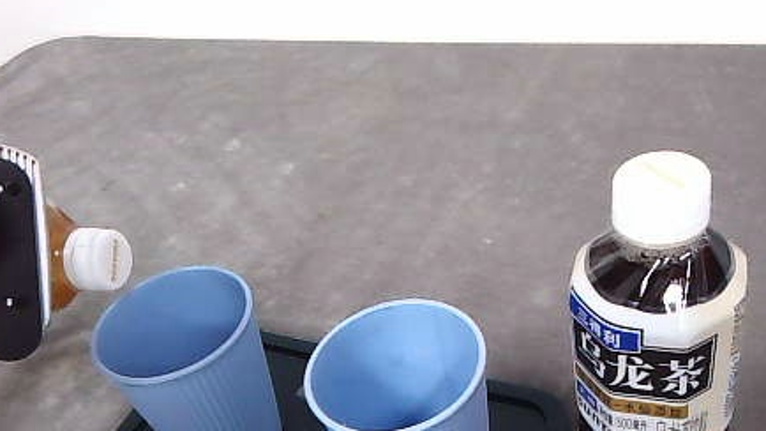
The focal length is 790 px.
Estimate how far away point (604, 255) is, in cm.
27.9
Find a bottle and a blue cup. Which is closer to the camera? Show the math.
Bottle: pixel (659, 287), depth: about 26.3 cm
Blue cup: pixel (177, 343), depth: about 44.3 cm
Comparison: 26.3 < 44.3
Answer: bottle
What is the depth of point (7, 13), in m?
0.968
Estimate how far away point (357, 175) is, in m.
0.655
